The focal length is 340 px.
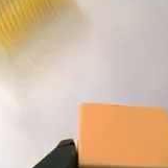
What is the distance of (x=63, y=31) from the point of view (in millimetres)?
395

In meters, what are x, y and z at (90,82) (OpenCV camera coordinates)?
(0.006, -0.001, 0.332)

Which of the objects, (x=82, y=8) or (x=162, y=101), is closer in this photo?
(x=162, y=101)

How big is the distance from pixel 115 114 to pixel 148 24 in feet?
0.899

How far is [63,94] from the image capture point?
33.1 cm

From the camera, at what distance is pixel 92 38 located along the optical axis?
1.232 feet

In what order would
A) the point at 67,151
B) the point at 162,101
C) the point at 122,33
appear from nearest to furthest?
the point at 67,151
the point at 162,101
the point at 122,33

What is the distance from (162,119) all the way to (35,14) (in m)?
0.340

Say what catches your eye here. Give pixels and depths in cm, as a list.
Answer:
- cube (127, 165): 9.1 cm

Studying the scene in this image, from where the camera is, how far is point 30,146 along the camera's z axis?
0.300m

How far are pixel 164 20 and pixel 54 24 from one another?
5.07 inches

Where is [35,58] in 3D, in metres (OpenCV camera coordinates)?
(-0.053, -0.027, 0.376)

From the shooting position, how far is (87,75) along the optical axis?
0.340m

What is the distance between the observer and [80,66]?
0.351 metres

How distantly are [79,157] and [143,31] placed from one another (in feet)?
0.939

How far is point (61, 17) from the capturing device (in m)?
0.414

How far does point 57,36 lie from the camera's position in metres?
0.392
